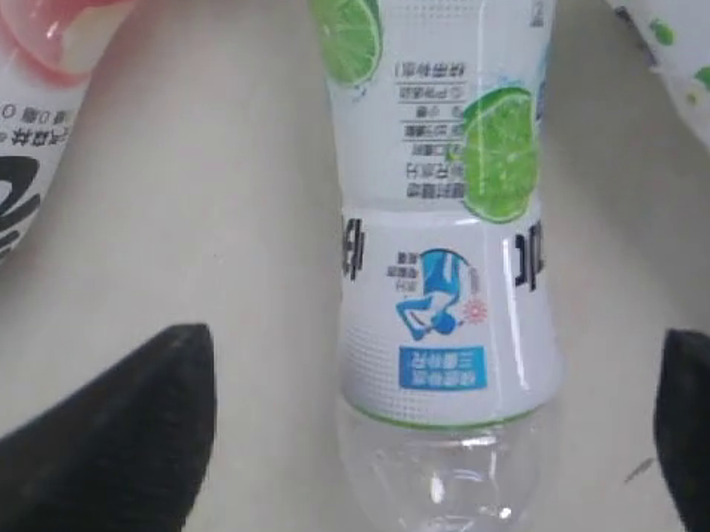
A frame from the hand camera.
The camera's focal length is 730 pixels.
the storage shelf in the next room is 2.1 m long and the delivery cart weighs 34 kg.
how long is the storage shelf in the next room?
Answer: the storage shelf is 2.1 m long.
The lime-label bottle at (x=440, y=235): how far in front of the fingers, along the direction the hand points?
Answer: Looks like 7.1 cm.
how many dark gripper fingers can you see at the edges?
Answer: two of them
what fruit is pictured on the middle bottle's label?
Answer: it has green lime slices printed on it.
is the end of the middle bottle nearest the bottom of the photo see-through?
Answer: yes, that end is clear plastic with no label over it.
